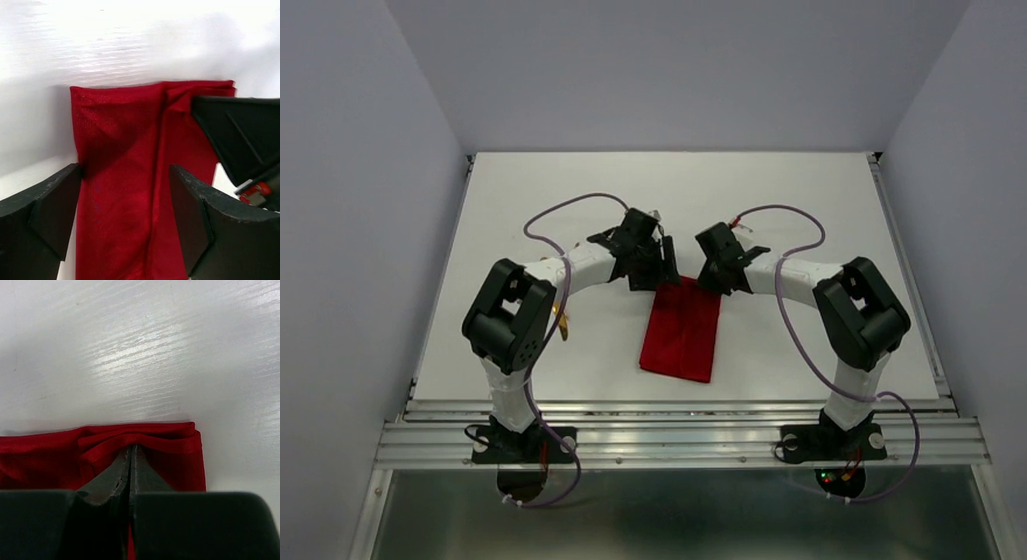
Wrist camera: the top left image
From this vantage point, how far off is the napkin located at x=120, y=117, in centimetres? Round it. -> 17
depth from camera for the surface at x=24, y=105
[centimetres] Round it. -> 14
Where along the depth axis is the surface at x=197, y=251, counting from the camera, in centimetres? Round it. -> 9
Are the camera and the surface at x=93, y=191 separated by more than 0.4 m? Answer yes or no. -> No.
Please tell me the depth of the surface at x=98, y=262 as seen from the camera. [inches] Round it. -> 8
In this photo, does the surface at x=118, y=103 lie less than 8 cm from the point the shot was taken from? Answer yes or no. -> No.
